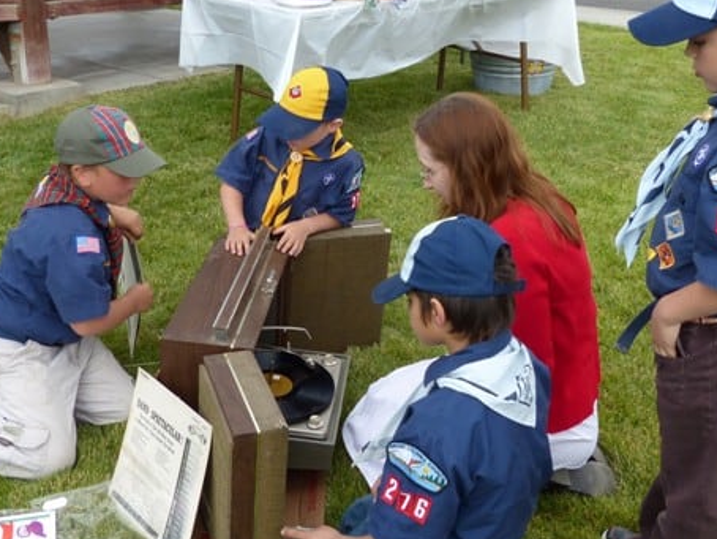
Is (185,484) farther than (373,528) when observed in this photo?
Yes

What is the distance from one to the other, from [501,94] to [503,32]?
2.52ft

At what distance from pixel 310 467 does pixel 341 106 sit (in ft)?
4.00

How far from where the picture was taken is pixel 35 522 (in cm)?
247

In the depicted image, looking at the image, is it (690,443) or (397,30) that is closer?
(690,443)

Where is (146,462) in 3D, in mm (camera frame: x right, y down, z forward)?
(-576, 520, 2448)

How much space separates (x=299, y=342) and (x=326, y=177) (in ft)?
2.06

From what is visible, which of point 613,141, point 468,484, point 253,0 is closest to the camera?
point 468,484

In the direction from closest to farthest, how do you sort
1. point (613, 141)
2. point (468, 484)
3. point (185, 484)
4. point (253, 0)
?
point (468, 484) < point (185, 484) < point (253, 0) < point (613, 141)

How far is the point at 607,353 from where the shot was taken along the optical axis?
11.6ft

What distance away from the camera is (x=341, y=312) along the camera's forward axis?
3.35 metres

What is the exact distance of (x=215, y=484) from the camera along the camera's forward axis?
2317mm

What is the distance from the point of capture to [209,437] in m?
2.24

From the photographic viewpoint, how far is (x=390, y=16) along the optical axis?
526cm

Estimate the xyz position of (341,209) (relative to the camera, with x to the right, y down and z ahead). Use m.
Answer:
(-0.06, -0.22, 3.26)

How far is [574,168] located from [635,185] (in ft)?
1.35

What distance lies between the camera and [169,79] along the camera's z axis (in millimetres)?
7256

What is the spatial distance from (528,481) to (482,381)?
246mm

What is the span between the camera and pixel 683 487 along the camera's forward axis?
6.42 feet

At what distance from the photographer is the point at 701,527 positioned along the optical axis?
195cm

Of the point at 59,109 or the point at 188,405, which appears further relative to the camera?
the point at 59,109

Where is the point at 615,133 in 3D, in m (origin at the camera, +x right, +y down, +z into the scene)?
(1.76, -0.93, 6.18)

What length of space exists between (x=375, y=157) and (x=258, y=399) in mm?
3557
